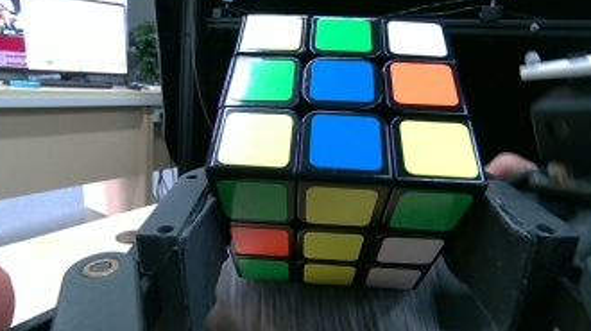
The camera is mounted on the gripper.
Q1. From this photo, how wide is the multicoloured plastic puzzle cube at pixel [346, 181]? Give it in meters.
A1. 0.059 meters

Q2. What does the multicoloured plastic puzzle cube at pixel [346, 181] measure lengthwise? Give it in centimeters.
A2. 8.2 centimeters

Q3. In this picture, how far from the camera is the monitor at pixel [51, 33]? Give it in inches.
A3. 72.8 inches

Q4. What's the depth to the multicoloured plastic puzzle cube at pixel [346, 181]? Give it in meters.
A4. 0.082 meters

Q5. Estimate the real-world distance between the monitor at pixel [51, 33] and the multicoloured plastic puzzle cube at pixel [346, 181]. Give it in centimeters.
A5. 225.2 centimeters

